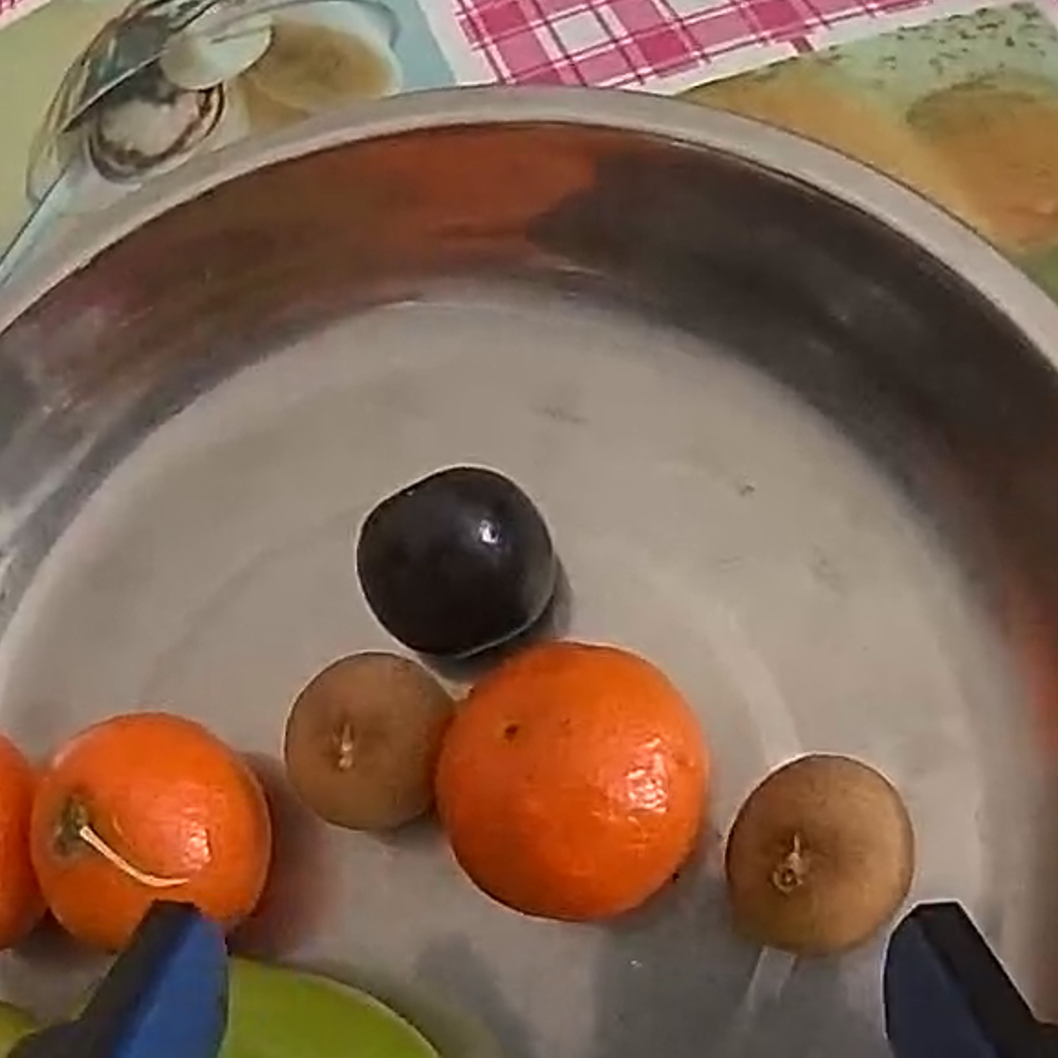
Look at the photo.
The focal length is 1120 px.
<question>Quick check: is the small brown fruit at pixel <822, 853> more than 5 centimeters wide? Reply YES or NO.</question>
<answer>NO</answer>
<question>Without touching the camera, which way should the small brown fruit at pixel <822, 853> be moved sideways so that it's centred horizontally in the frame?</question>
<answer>Left</answer>
